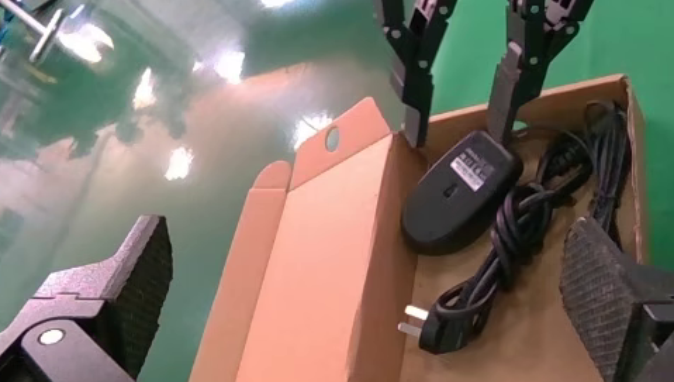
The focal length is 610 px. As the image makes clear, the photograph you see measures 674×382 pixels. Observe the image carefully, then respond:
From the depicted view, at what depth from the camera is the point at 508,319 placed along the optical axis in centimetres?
42.9

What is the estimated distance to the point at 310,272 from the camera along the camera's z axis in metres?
0.553

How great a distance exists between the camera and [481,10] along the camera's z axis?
611 millimetres

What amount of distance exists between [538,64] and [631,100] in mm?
90

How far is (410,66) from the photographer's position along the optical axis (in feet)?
1.193

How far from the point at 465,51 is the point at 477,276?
25.3cm

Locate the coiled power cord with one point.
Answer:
(526, 212)

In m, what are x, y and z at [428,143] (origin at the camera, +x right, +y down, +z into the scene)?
(0.077, -0.040, 0.523)

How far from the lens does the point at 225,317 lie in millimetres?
594

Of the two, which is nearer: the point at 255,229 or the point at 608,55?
the point at 608,55

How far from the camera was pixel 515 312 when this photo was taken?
42.9cm

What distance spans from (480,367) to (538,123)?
0.185 meters

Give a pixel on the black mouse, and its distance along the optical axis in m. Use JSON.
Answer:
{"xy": [459, 191], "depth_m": 0.466}

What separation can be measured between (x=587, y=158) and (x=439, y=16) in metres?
0.174

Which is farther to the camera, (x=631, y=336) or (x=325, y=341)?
(x=325, y=341)

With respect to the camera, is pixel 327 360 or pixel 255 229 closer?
pixel 327 360

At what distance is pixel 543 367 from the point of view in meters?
0.398

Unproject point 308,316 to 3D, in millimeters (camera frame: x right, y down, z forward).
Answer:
(-25, 109, 529)

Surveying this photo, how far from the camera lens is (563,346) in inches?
15.65
